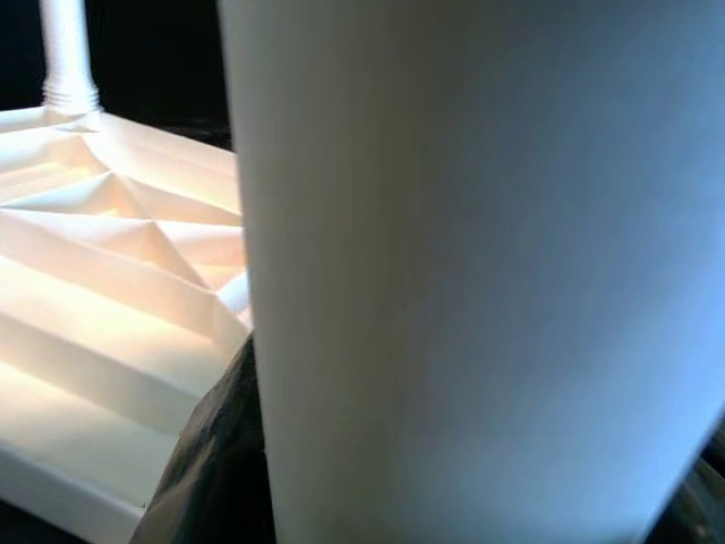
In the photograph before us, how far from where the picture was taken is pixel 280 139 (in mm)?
54

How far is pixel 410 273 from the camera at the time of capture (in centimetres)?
5.1

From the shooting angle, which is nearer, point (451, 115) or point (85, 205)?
point (451, 115)

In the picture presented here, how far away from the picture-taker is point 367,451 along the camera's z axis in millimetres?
61

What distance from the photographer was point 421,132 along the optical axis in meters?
0.05

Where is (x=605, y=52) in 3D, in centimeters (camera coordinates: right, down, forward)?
(2.3, -2.1, 4.4)

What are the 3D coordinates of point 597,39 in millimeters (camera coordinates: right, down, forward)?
(23, -22, 44)

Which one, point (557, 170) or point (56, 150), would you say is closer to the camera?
point (557, 170)

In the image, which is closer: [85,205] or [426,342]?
[426,342]

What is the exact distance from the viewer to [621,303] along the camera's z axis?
52 mm

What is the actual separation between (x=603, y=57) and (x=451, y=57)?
0.048 feet

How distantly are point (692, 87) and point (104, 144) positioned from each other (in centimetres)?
44.2

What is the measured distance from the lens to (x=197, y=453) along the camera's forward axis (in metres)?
0.06

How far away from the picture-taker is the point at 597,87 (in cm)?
4.5

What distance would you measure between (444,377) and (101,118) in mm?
492

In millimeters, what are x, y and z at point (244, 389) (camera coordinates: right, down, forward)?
(-18, 19, 69)

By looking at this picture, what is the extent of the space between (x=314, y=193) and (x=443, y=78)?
0.061 feet

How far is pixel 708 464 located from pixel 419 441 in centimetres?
4.4

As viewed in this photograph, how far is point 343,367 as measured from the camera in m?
0.06

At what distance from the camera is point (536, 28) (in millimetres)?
43
